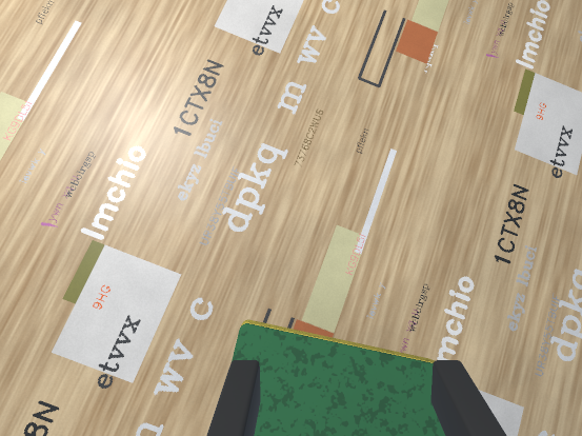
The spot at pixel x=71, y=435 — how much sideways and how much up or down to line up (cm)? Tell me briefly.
Shift 12.4 centimetres left and 6.9 centimetres down.

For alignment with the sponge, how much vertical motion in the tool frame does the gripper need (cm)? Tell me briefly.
The sponge is 4.2 centimetres down.

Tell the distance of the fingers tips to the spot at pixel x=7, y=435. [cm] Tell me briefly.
17.6 centimetres, roughly.

